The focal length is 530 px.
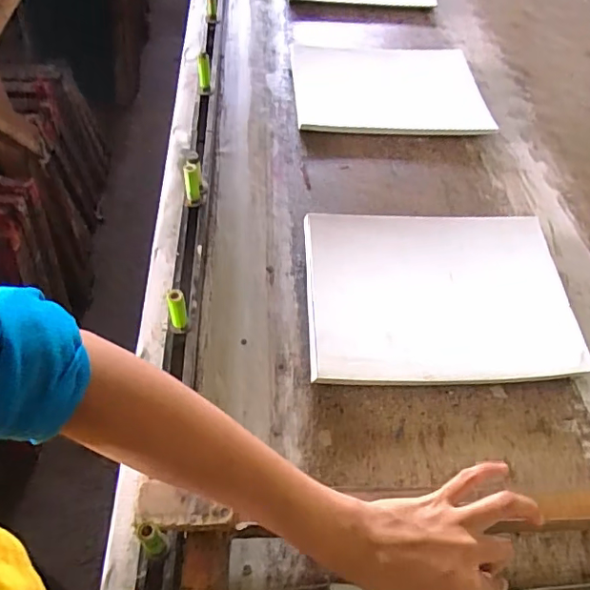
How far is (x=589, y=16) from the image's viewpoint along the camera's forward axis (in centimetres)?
100.3

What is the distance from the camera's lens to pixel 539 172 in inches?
28.26

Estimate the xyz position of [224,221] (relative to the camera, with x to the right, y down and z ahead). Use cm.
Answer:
(-8.3, -8.6, 62.7)

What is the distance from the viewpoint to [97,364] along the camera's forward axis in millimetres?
316

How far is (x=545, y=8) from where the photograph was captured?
40.36 inches

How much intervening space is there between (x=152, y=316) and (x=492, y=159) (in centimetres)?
50.0

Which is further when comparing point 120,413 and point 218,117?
point 218,117

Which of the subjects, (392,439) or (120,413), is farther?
(392,439)

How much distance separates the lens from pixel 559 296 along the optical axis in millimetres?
557

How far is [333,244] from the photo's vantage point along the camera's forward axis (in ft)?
1.93

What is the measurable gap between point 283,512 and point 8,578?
0.25m

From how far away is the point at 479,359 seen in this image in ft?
1.65

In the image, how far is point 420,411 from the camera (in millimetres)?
485

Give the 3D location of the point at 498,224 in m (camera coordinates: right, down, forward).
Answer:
(0.235, -0.082, 0.612)

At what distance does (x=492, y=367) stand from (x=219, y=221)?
0.34 m

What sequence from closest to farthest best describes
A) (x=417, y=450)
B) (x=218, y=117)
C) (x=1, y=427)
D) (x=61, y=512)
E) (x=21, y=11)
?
(x=1, y=427), (x=417, y=450), (x=218, y=117), (x=61, y=512), (x=21, y=11)

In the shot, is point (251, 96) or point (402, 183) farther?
point (251, 96)

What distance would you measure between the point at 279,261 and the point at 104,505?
0.94 meters

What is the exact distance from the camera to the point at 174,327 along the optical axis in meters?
0.48

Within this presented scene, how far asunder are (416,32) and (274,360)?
73.6 cm

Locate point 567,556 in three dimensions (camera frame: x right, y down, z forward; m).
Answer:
(0.221, 0.212, 0.423)

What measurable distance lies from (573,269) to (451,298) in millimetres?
169

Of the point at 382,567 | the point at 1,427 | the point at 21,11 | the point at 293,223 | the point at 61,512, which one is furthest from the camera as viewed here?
the point at 21,11
